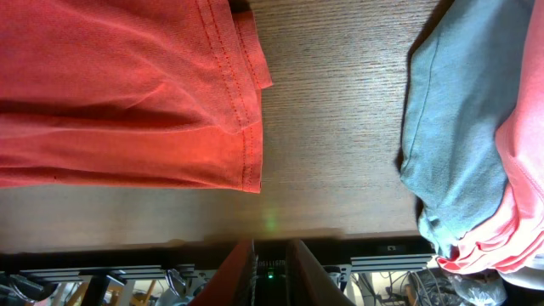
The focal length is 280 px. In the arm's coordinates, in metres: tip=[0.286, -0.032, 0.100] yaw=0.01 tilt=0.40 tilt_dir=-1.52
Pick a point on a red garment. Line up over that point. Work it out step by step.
Red garment: pixel (501, 245)
Where the gripper would land: (268, 87)
Gap right in the image ≈ 0.219 m
Gap up in the image ≈ -0.155 m
Image right, in the arm's axes = (cos(yaw), sin(yaw)) = (cos(0.01), sin(0.01)) = (1.000, 0.010)
Image up, in the arm's axes = (-sin(yaw), cos(yaw)) = (-0.010, 1.000)
Move = gap right × image right + gap up × image up = 0.219 × (1.000, 0.010) + (-0.155) × (-0.010, 1.000) = (0.221, -0.153) m
New position = tip + move = (0.286, -0.032) + (0.221, -0.153) = (0.507, -0.185) m
Distance to move = √(0.221² + (-0.153)²) = 0.269 m
Lined up to begin with (within 0.02 m)? 0.269 ≥ 0.02, so no
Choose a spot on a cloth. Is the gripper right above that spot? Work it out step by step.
Cloth: pixel (465, 68)
Where the gripper would land: (268, 87)
Gap right in the image ≈ 0.112 m
Gap up in the image ≈ 0.012 m
Image right, in the arm's axes = (cos(yaw), sin(yaw)) = (cos(0.01), sin(0.01)) = (1.000, 0.010)
Image up, in the arm's axes = (-sin(yaw), cos(yaw)) = (-0.010, 1.000)
Move = gap right × image right + gap up × image up = 0.112 × (1.000, 0.010) + 0.012 × (-0.010, 1.000) = (0.112, 0.013) m
New position = tip + move = (0.286, -0.032) + (0.112, 0.013) = (0.398, -0.019) m
Distance to move = √(0.112² + 0.013²) = 0.113 m
Lined up (within 0.02 m)? 0.113 ≥ 0.02, so no
